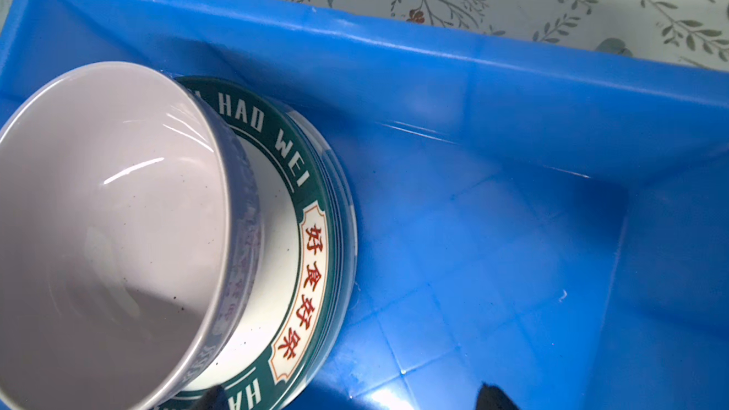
Would you say the blue plastic bin near (417, 39) or the pink bowl near (91, 240) is closer to the gripper's fingertips? the blue plastic bin
Seen from the wrist camera, is moving the blue plastic bin near (417, 39) toward the lettered plate near (298, 193) a move to the right or to the left? left
Relative to where the lettered plate near (298, 193) is in the frame, is the blue plastic bin near (417, 39) up or down? up
